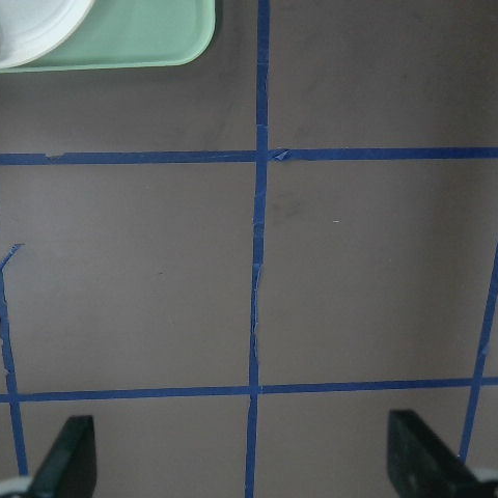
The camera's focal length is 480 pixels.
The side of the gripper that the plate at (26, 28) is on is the left.
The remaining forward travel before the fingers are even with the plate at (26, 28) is twenty-five centimetres.
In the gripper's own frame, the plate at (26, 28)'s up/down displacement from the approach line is twenty-one centimetres up.
